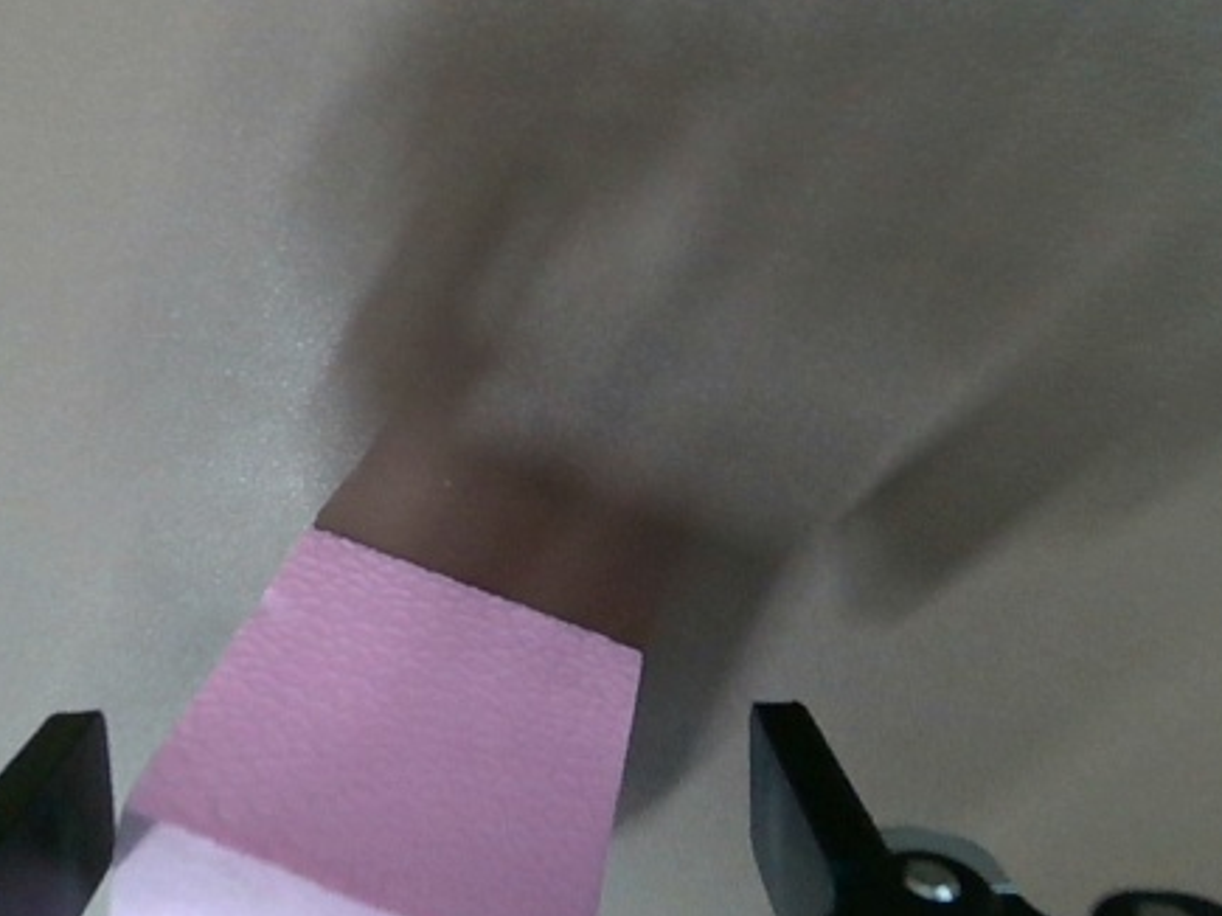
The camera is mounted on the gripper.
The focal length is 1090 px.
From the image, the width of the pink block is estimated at 57 millimetres.
